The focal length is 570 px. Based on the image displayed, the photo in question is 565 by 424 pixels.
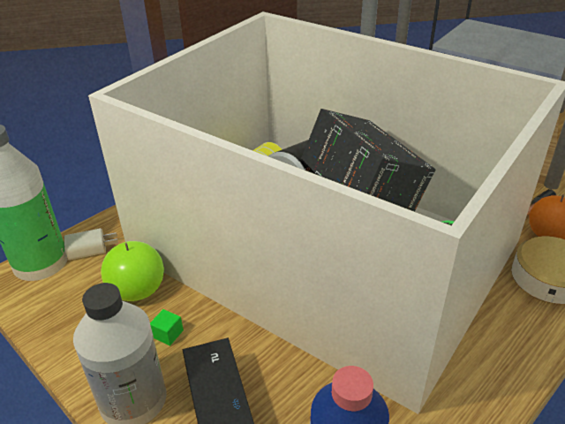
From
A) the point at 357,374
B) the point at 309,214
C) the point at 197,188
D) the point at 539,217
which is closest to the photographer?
the point at 357,374

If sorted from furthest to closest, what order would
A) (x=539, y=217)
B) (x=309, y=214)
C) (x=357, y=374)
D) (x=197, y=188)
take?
(x=539, y=217) > (x=197, y=188) > (x=309, y=214) > (x=357, y=374)

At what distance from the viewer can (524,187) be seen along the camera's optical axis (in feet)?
1.944

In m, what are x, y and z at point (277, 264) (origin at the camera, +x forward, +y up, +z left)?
(0.544, -0.051, 0.005)

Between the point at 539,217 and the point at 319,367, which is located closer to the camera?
the point at 319,367

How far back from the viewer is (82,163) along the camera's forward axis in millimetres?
2438

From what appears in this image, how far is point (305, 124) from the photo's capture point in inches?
32.42

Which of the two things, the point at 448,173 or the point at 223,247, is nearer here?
the point at 223,247

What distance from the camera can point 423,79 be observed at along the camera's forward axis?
2.214 ft

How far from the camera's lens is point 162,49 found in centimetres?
264.1

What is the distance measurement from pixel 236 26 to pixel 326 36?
0.384 feet

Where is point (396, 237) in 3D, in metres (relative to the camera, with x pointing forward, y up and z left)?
(0.434, -0.019, -0.088)

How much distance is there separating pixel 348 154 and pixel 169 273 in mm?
259

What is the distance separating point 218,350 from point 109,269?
0.162m

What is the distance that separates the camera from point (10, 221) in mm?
627

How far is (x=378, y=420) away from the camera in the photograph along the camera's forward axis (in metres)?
0.422

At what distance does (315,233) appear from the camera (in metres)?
0.487

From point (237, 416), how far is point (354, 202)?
8.48 inches

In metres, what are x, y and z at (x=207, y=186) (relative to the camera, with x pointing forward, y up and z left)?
(0.545, 0.024, 0.072)

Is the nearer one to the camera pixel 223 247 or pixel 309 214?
pixel 309 214

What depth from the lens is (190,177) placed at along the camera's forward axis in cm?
55.4

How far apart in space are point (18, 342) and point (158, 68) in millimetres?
337

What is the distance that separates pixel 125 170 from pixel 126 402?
9.69 inches
